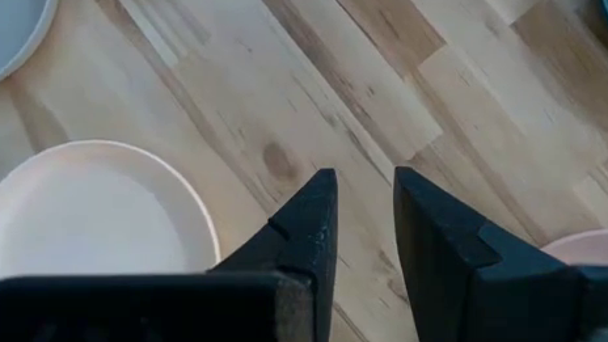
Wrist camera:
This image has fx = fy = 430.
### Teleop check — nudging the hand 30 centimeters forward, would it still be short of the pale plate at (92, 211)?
no

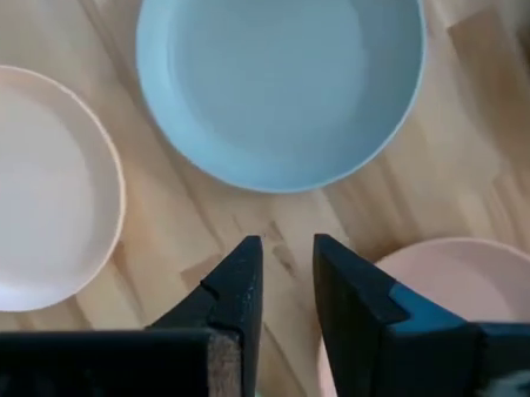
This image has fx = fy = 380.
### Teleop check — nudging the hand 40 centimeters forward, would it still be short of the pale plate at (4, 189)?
no

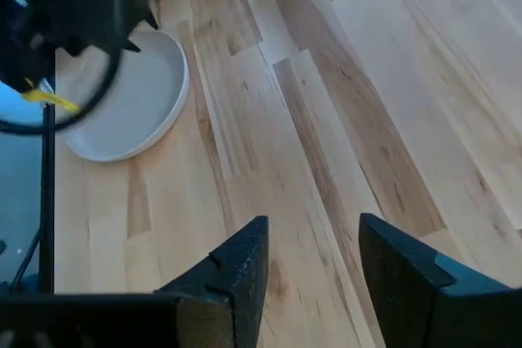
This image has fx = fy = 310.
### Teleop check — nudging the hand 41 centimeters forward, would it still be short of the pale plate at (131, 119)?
no

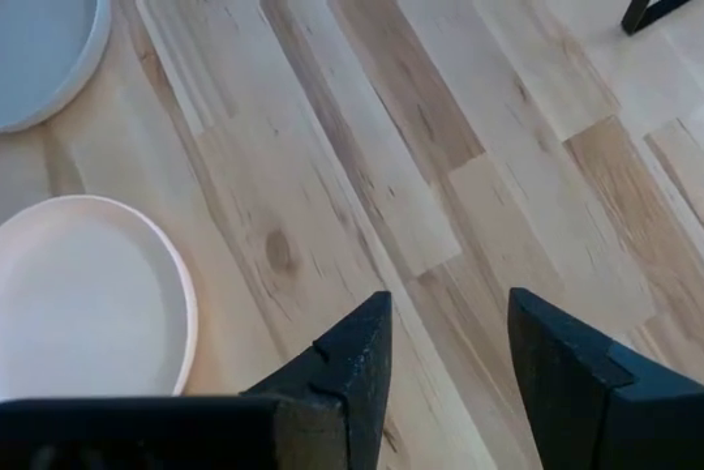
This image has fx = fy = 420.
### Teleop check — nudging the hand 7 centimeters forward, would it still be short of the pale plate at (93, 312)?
yes

